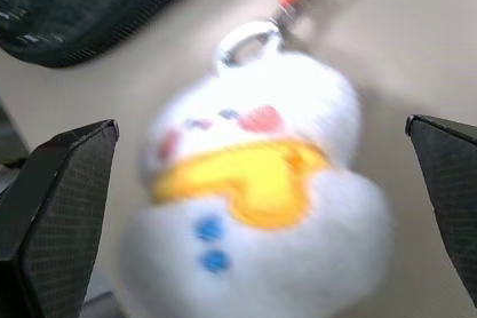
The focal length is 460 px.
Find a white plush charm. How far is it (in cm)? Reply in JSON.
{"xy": [262, 238], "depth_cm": 8.6}
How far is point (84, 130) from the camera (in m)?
0.090
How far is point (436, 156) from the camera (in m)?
0.092
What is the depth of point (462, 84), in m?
0.124
